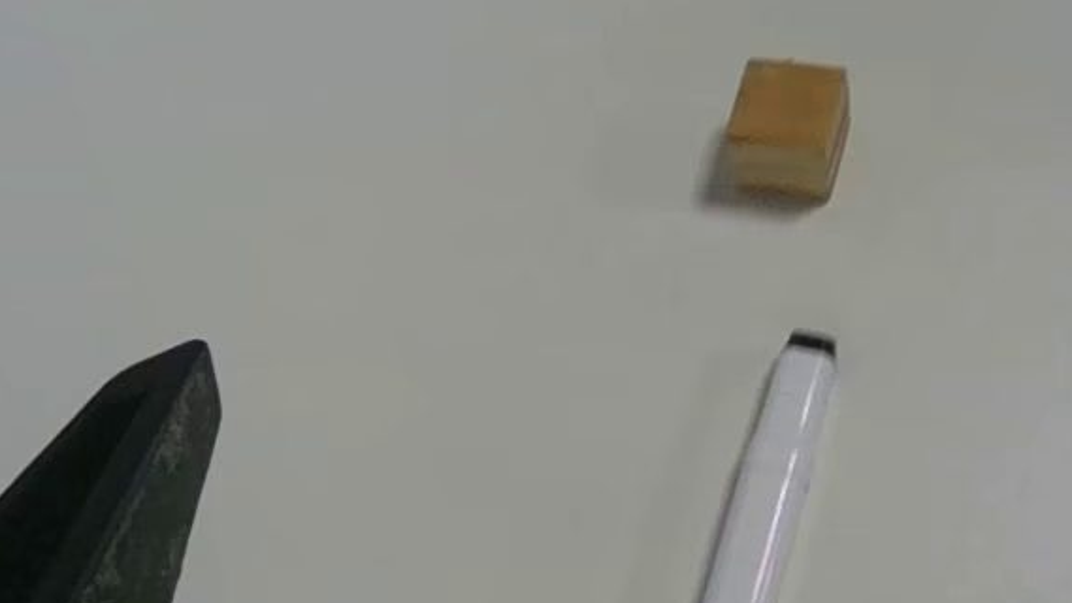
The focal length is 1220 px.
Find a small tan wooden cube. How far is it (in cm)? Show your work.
Position in the image: (782, 151)
Edges: (775, 199), (797, 63)
Size in the image = √((797 − 775)² + (199 − 63)²) = 138 px
Actual size ≈ 3.5 cm
Depth = focal length × actual size / size in the image = 1220 × 3.5 / 138 = 30.9 cm
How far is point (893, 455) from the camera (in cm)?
29.0
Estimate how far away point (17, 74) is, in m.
0.383
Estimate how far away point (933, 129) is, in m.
0.320
